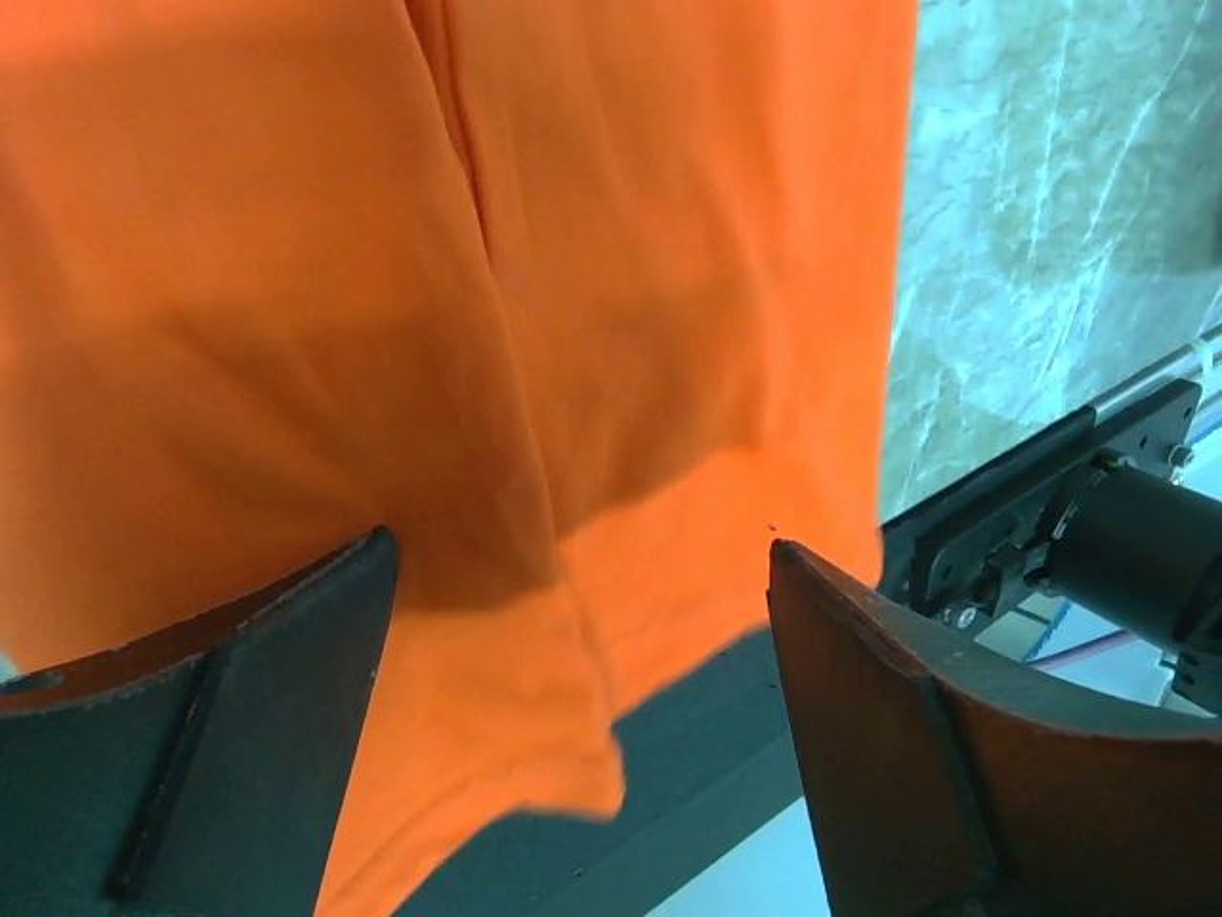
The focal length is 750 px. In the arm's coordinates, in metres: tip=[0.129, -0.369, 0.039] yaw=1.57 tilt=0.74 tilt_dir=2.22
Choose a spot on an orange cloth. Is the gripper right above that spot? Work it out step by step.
Orange cloth: at (520, 285)
Going straight down, the gripper lands at: (536, 517)
Gap right in the image ≈ 0.002 m
Gap up in the image ≈ 0.048 m
Image right, in the arm's axes = (cos(yaw), sin(yaw)) = (cos(1.57), sin(1.57)) = (0.001, 1.000)
Image up, in the arm's axes = (-sin(yaw), cos(yaw)) = (-1.000, 0.001)
Move = gap right × image right + gap up × image up = 0.002 × (0.001, 1.000) + 0.048 × (-1.000, 0.001) = (-0.048, 0.002) m
New position = tip + move = (0.129, -0.369) + (-0.048, 0.002) = (0.081, -0.367) m
Distance to move = √((-0.048)² + 0.002²) = 0.048 m
Lined up (within 0.02 m)? 0.048 ≥ 0.02, so no
